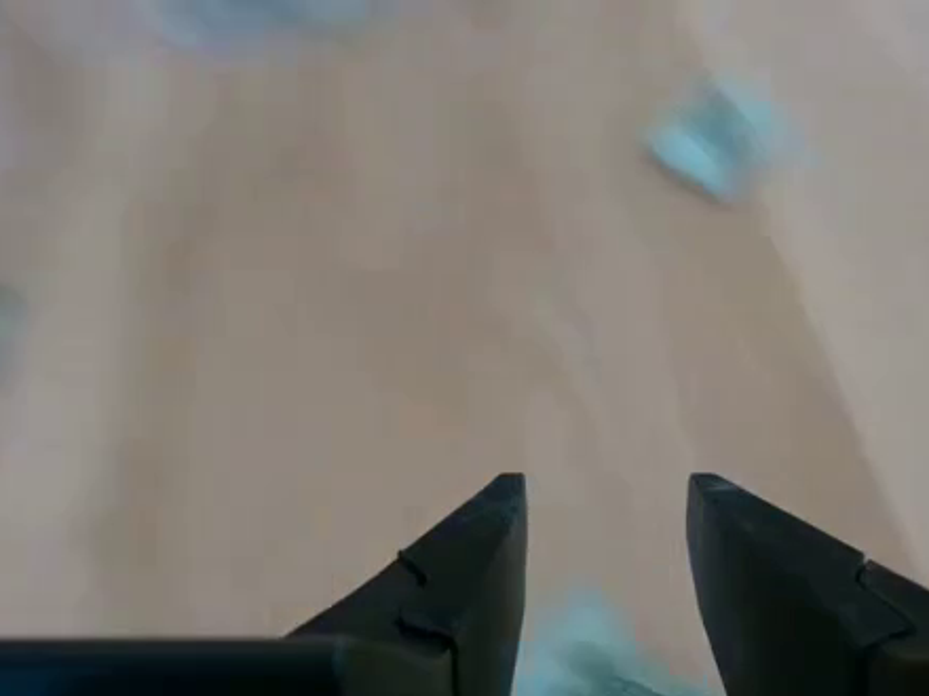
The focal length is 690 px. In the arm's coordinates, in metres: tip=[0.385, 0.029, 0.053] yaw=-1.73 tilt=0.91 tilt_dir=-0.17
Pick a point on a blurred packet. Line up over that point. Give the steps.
Blurred packet: pixel (600, 688)
Where the gripper would land: (580, 599)
Gap right in the image ~ 0.004 m
Gap up in the image ~ -0.019 m
Image right, in the arm's axes = (cos(yaw), sin(yaw)) = (cos(-1.73), sin(-1.73)) = (-0.159, -0.987)
Image up, in the arm's axes = (-sin(yaw), cos(yaw)) = (0.987, -0.159)
Move = gap right * image right + gap up * image up = 0.004 * (-0.159, -0.987) + (-0.019) * (0.987, -0.159) = (-0.019, -0.001) m
Target = tip + move = (0.385, 0.029) + (-0.019, -0.001) = (0.366, 0.028) m
Distance to move = sqrt((-0.019)**2 + (-0.001)**2) = 0.019 m
Lined up before the move (within 0.02 m)? 0.019 < 0.02, so yes
